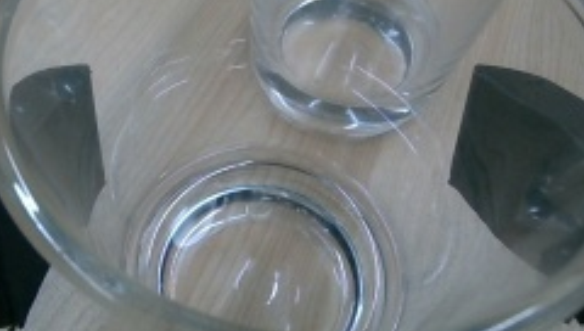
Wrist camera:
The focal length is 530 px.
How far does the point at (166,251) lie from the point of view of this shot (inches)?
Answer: 4.8 in
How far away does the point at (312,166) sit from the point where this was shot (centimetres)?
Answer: 14.1 cm
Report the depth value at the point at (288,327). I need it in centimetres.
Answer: 11.2 cm
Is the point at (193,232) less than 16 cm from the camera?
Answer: yep
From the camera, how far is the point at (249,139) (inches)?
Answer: 5.7 in
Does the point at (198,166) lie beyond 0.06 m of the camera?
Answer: yep
